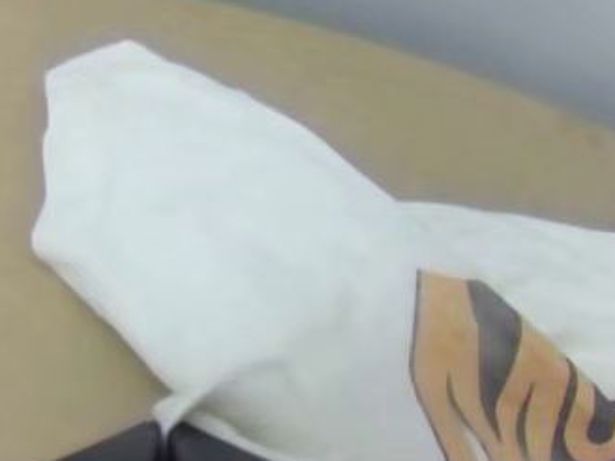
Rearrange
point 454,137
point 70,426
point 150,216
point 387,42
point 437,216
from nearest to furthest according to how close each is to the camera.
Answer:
point 70,426 → point 150,216 → point 437,216 → point 454,137 → point 387,42

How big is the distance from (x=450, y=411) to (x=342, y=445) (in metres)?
0.05

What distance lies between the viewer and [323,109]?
35.1 centimetres

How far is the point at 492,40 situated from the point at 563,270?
16.9 cm

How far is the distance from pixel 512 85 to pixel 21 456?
0.40 meters

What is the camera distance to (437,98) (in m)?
0.39

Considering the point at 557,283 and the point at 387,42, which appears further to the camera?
the point at 387,42

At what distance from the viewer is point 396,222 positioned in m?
0.28

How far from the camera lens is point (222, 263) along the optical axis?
0.25 metres

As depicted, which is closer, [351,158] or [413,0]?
[351,158]

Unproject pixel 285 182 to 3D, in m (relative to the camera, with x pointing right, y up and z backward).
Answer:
(-0.009, 0.020, -0.275)

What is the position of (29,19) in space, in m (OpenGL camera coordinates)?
(-0.150, 0.121, -0.323)

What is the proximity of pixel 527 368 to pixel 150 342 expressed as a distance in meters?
0.16

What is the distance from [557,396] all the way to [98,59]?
26.2 centimetres

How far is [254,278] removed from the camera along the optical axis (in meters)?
0.25

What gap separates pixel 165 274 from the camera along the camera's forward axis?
0.25 m

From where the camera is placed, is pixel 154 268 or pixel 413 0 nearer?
pixel 154 268

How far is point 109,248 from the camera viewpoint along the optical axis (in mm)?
254

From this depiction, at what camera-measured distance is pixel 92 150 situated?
10.78 inches

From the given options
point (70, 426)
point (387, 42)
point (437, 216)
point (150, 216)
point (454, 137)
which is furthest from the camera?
point (387, 42)

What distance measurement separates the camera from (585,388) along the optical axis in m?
0.27

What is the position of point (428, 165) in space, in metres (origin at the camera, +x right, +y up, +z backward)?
(0.068, 0.036, -0.354)
